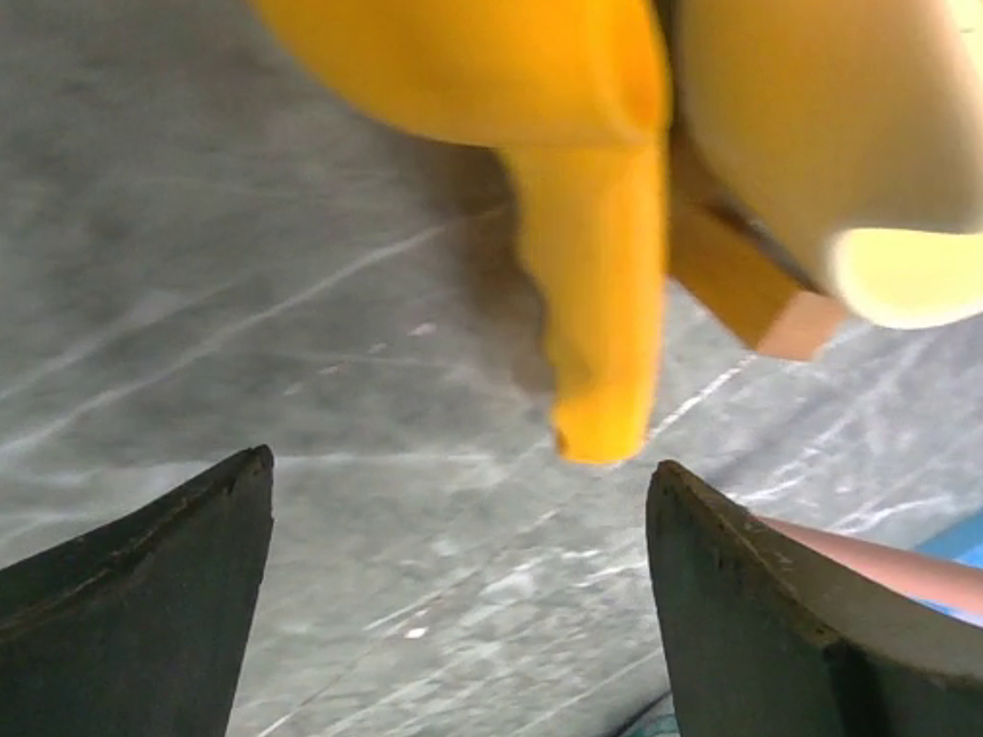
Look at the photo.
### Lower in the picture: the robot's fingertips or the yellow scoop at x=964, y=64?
the robot's fingertips

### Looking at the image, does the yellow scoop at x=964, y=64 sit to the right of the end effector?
yes

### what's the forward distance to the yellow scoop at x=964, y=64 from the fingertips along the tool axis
0.6 cm

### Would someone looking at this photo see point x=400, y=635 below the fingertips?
yes

